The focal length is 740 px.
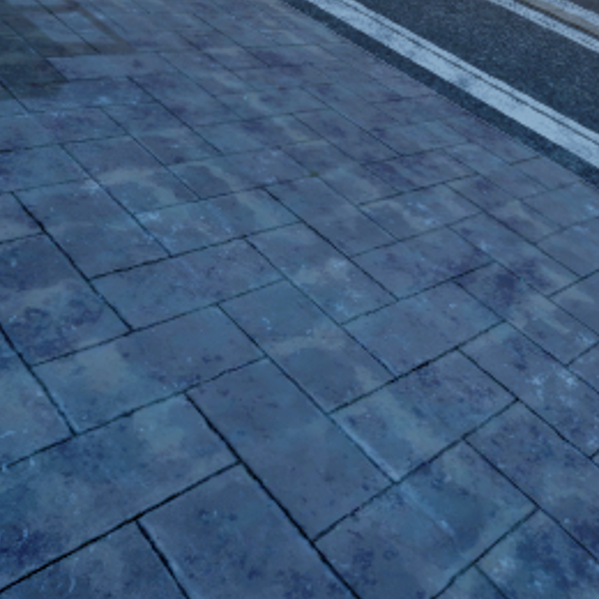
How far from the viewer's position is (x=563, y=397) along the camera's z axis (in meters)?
3.53

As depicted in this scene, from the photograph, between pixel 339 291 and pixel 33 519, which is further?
pixel 339 291

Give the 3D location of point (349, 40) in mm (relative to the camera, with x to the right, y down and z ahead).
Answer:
(502, -2649, 7270)

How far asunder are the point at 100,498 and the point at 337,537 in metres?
0.81

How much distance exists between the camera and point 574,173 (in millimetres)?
5650

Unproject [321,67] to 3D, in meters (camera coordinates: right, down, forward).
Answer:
(0.20, -2.09, 6.48)

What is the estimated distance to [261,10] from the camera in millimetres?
7485

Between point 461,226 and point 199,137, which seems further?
point 199,137

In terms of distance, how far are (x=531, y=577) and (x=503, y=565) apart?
0.35 ft

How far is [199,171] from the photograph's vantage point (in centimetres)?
467

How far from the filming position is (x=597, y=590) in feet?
9.00

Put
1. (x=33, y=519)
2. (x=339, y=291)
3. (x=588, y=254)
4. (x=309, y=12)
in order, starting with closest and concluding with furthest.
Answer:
(x=33, y=519), (x=339, y=291), (x=588, y=254), (x=309, y=12)

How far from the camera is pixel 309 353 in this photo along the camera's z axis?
3.53m

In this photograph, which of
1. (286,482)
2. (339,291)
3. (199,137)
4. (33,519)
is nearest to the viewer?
(33,519)

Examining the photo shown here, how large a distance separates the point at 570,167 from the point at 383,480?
148 inches

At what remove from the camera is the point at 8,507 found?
277 centimetres

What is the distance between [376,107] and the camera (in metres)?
6.00

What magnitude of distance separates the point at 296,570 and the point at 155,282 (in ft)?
5.27

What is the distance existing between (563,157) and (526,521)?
382cm

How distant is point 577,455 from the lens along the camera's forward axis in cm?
325

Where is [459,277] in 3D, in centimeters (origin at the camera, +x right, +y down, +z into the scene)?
(93, -13, 420)

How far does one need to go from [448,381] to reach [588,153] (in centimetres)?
356

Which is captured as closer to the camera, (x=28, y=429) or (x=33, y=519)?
(x=33, y=519)
